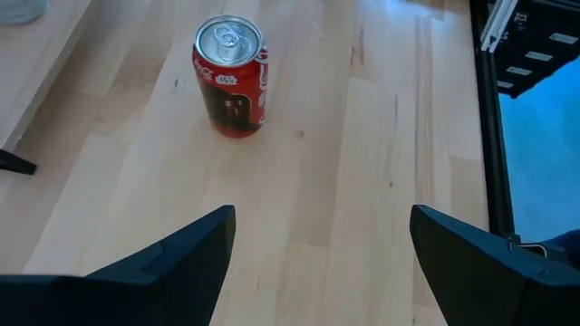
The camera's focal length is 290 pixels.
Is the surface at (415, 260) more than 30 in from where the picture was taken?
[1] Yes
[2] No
[2] No
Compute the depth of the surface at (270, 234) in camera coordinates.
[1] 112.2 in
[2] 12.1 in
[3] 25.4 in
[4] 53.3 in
[2] 12.1 in
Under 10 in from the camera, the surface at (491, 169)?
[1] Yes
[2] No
[2] No
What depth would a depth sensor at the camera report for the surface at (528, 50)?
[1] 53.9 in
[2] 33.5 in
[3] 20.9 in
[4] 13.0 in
[3] 20.9 in
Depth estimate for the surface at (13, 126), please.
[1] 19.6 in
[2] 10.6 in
[2] 10.6 in
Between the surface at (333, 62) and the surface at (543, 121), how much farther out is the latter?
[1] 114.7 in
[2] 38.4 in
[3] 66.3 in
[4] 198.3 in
[2] 38.4 in
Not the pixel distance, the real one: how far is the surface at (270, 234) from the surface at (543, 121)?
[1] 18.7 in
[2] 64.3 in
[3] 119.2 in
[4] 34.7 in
[2] 64.3 in
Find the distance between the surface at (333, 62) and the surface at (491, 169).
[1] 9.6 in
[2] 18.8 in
[1] 9.6 in
